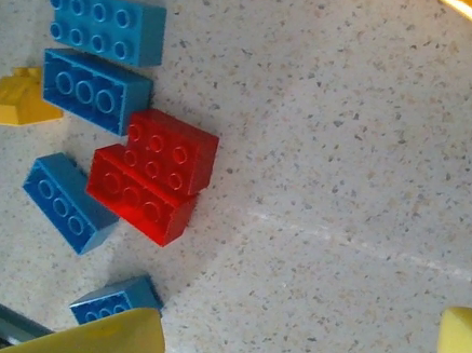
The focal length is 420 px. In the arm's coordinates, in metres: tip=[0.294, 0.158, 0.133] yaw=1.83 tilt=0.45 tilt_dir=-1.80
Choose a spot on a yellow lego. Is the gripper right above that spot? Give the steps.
Yellow lego: pixel (19, 99)
Spot straight below the gripper: (400, 183)
Gap right in the picture ≈ -0.227 m
Gap up in the picture ≈ 0.038 m
Picture right, in the arm's axes = (cos(yaw), sin(yaw)) = (cos(1.83), sin(1.83)) = (-0.256, 0.967)
Picture up, in the arm's axes = (-sin(yaw), cos(yaw)) = (-0.967, -0.256)
Move = gap right × picture right + gap up × picture up = -0.227 × (-0.256, 0.967) + 0.038 × (-0.967, -0.256) = (0.021, -0.229) m
Goal = tip + move = (0.294, 0.158) + (0.021, -0.229) = (0.315, -0.071) m
Distance to move = √(0.021² + (-0.229)²) = 0.230 m
Lined up (within 0.02 m)? 0.230 ≥ 0.02, so no
